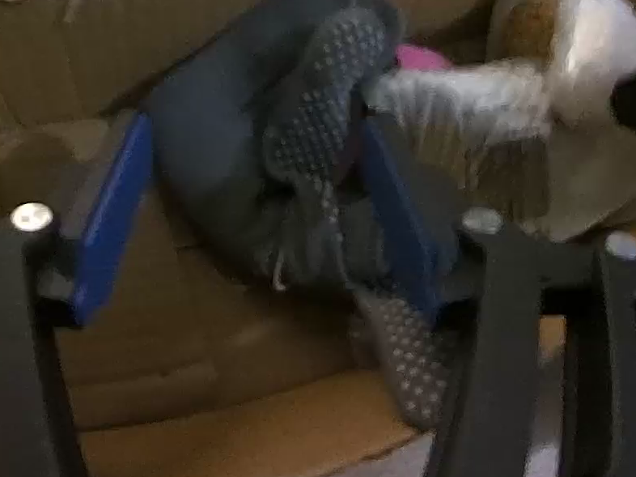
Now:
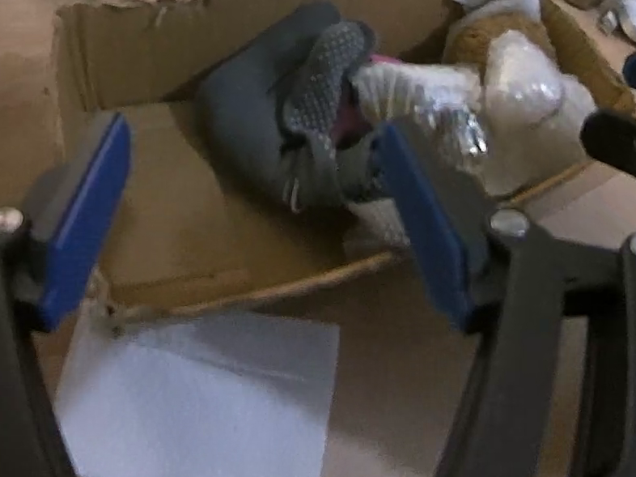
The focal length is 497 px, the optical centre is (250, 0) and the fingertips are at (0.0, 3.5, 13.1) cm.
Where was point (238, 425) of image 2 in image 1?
out of view
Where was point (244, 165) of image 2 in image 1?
[207, 217]
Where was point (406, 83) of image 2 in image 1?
[449, 103]
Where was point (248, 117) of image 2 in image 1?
[212, 147]
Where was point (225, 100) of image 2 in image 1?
[180, 120]
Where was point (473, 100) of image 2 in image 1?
[540, 118]
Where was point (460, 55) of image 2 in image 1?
[514, 43]
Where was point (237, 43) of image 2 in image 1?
[197, 37]
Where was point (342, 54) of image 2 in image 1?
[351, 60]
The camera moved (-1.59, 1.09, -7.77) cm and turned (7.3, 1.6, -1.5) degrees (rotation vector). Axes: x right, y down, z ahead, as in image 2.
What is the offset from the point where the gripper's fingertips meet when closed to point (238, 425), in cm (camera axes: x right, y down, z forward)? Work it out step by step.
Same point in image 1: out of view, so can't triangulate
Depth by eye: about 13.2 cm
Right of the camera: about -0.4 cm
Down from the camera: about 15.5 cm
From the fingertips = (right, down, depth) - fingertips = (-0.4, 15.5, 13.2) - (0.0, 3.5, 13.1) = (-0.4, 12.0, 0.1) cm
If I closed now, would that point be between the fingertips? no
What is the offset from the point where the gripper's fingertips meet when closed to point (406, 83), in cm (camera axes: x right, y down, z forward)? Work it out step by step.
Same point in image 1: (449, 103)
Lens distortion: significant, but it mostly cancels in the depth
With the camera's turn undone = (449, 103) rotated by (-7.3, -1.6, 1.5) degrees = (436, 175)
Disparity in y = 175 - 83 = 92 px
Pixels from centre = 175 - 0 = 175 px
Depth = (focal length * move down - pixels from centre * move ahead) / disparity = (497 * 1.09 - 175 * (-7.77)) / 92 = (541.73 - (-1359.75)) / 92 = 1901.48 / 92 = 20.7 cm
Right of the camera: about 6.8 cm
Down from the camera: about 3.6 cm
From the fingertips = (right, down, depth) - fingertips = (6.8, 3.6, 20.7) - (0.0, 3.5, 13.1) = (6.8, 0.1, 7.6) cm
If I closed now, would that point be between the fingertips? no
